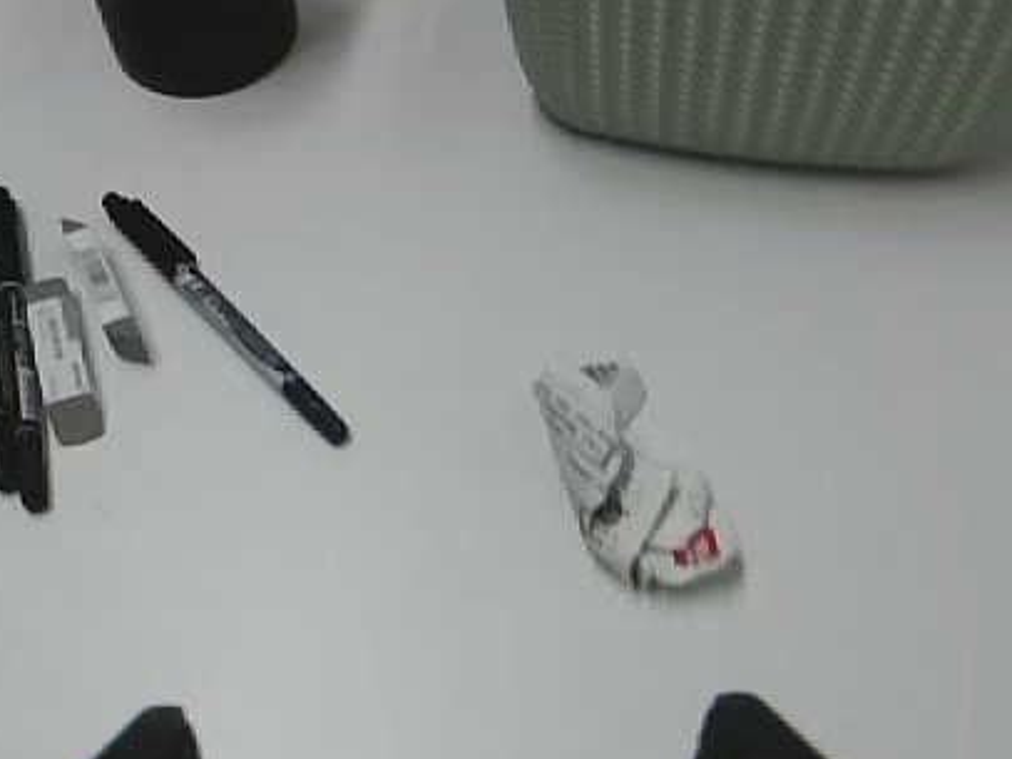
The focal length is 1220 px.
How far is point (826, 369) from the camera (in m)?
0.41
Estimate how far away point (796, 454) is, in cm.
39.0
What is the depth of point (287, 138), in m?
0.47
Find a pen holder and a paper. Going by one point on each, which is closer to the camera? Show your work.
Pen holder: at (187, 43), depth ≈ 45.9 cm
Paper: at (655, 528), depth ≈ 37.4 cm
Depths: 37.4 < 45.9
Closer: paper
